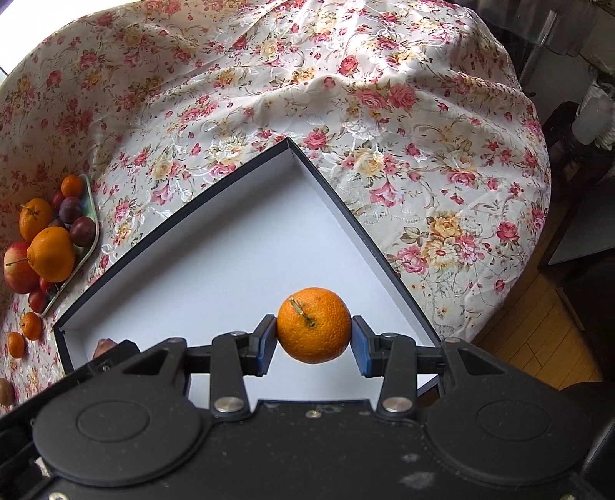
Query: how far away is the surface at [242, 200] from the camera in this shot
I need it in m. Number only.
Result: 0.248
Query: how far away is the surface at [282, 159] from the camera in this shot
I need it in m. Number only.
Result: 0.234
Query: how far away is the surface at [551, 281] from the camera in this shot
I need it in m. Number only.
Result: 0.562
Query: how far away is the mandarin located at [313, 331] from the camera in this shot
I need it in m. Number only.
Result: 0.119
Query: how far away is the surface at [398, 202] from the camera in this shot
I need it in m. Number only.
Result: 0.238
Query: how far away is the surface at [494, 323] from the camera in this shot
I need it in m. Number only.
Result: 0.563
